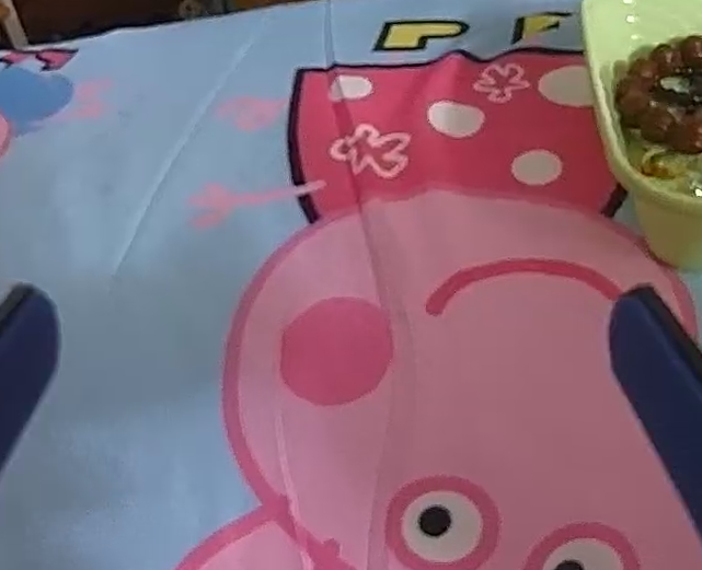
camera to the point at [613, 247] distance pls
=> It's roughly 25.2 centimetres from the lens.
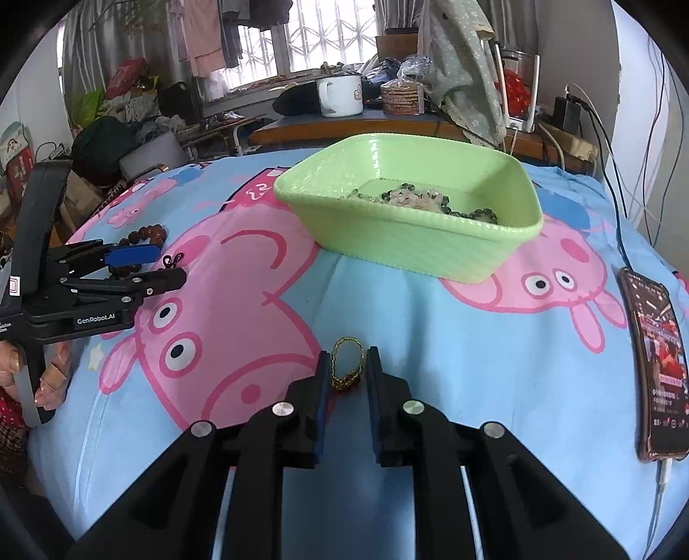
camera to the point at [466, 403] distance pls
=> It's roughly 10.4 centimetres from the lens.
